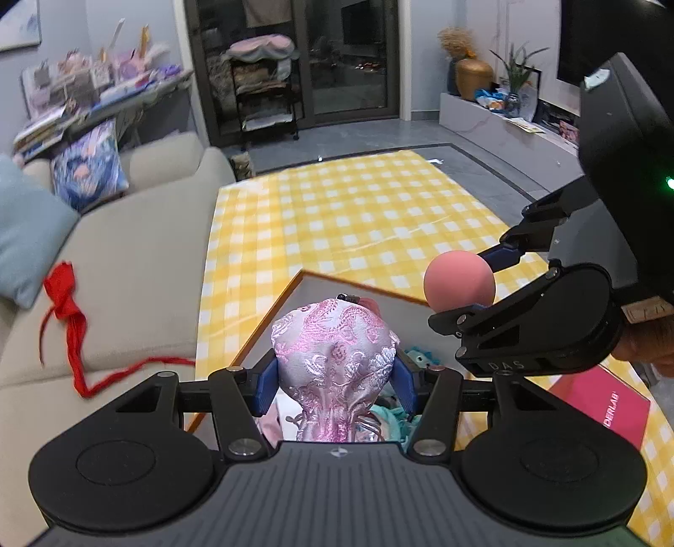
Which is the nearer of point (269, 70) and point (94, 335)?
point (94, 335)

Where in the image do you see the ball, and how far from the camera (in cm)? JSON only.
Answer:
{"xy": [460, 279], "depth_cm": 18.5}

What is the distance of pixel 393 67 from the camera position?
2144mm

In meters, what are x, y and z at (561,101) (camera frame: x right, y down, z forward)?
(1.370, -1.095, 1.317)

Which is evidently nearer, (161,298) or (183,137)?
(161,298)

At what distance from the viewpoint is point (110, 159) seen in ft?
2.59

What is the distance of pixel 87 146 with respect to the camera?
75.5cm

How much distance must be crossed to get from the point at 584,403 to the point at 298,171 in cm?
79.0

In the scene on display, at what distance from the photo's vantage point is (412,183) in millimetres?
725

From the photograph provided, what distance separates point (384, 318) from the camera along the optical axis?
1.169 ft

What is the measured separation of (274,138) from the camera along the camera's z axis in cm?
217.8

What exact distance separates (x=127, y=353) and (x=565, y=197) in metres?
0.56

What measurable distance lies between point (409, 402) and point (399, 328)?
26.1 centimetres

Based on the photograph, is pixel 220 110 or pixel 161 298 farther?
pixel 220 110

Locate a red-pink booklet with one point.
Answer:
[607, 403]

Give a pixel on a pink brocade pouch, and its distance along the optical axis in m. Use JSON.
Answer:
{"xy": [335, 358], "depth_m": 0.119}

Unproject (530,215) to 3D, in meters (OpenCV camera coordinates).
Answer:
(0.127, -0.043, 0.176)

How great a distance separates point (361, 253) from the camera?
545 mm

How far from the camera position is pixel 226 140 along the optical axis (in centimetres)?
214.8

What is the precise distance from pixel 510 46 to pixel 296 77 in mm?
1577
